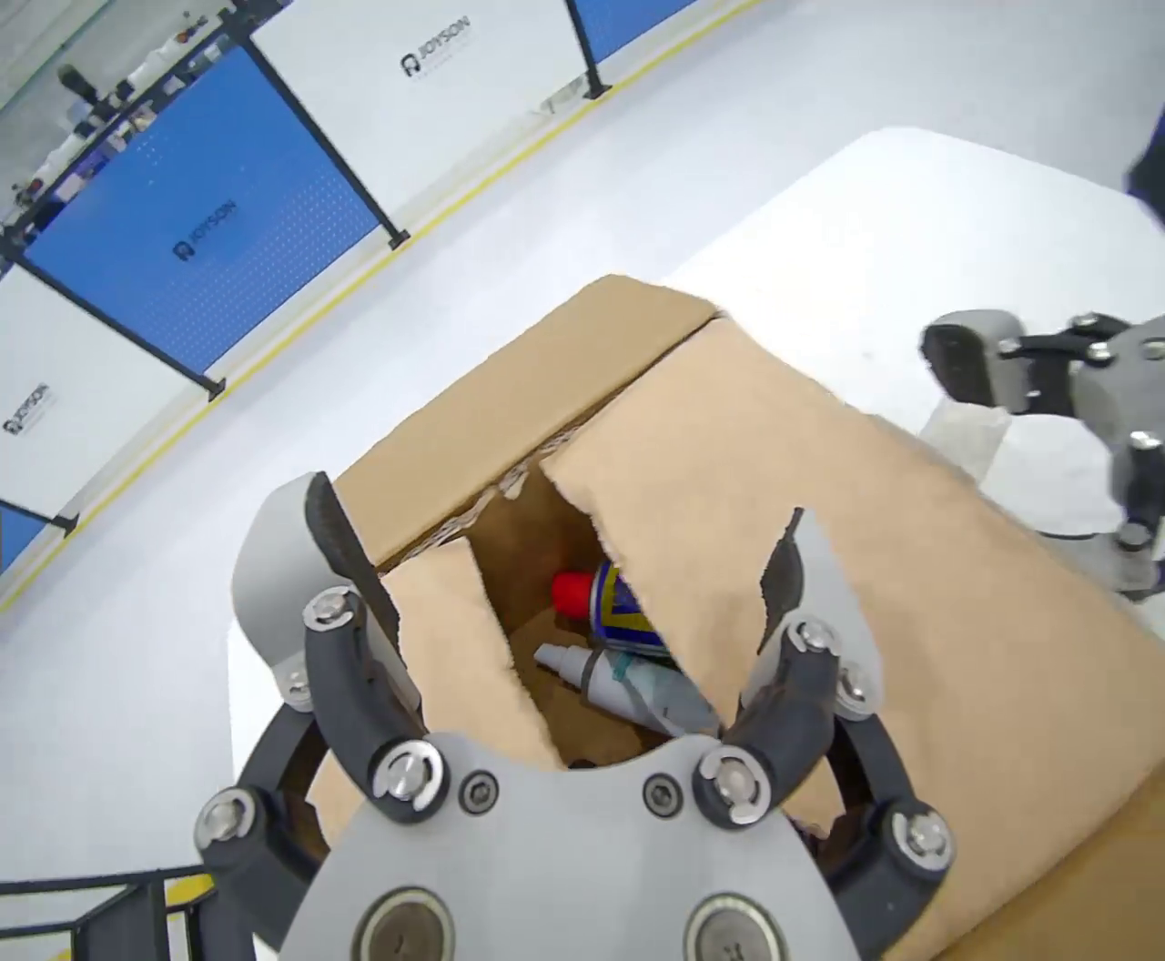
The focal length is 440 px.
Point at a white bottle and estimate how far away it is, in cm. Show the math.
Pixel: (644, 692)
Opposite edges: (618, 715), (639, 658)
Size in the image = sqrt((639 - 618)^2 + (715 - 658)^2) = 61 px
Actual size: about 3.7 cm
Depth = focal length * actual size / size in the image = 440 * 3.7 / 61 = 26.7 cm
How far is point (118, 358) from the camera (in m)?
2.19
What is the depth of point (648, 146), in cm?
190.4
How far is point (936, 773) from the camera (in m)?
0.12
